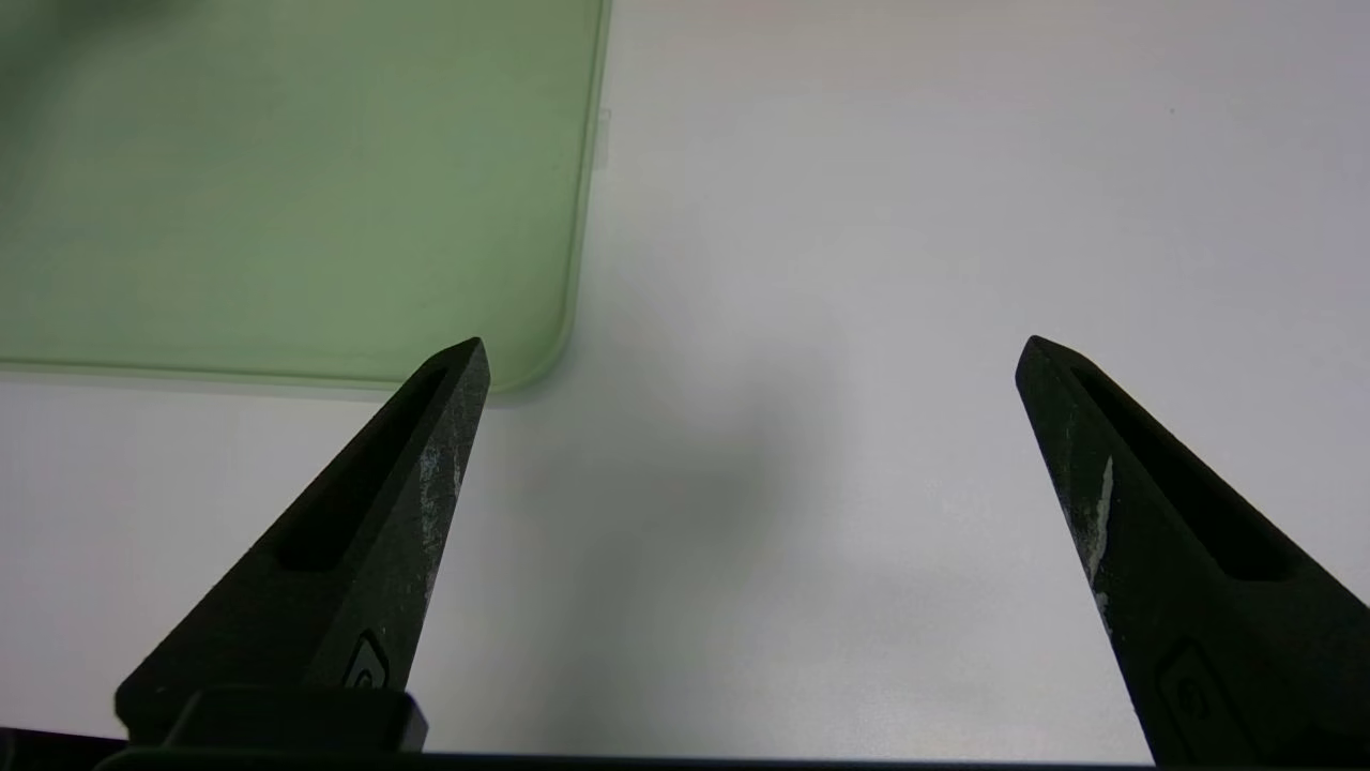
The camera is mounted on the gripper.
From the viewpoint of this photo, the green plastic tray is 31.9 cm away.
